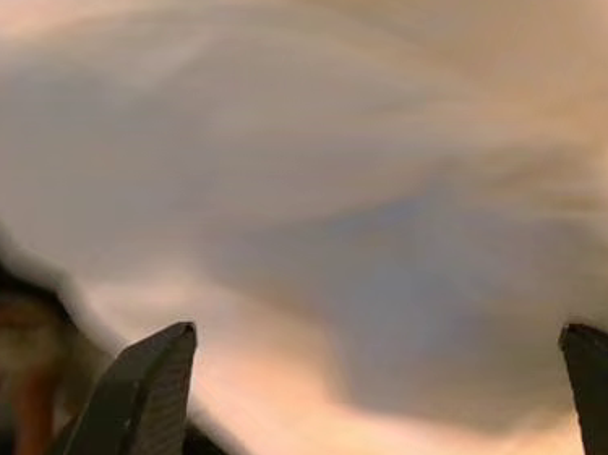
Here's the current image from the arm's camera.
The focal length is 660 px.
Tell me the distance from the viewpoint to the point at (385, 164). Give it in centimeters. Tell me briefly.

The depth of the point at (385, 164) is 10.5 cm.

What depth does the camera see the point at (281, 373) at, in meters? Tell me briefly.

The depth of the point at (281, 373) is 0.135 m.

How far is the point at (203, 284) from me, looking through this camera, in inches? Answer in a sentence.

Relative to the camera, the point at (203, 284) sits at a depth of 5.2 in.

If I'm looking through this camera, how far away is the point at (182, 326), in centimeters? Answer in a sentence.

From the lens, the point at (182, 326) is about 10.5 cm away.

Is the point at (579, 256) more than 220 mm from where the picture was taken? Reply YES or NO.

NO.

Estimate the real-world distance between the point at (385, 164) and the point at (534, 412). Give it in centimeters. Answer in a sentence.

The vector from the point at (385, 164) to the point at (534, 412) has a length of 5.4 cm.

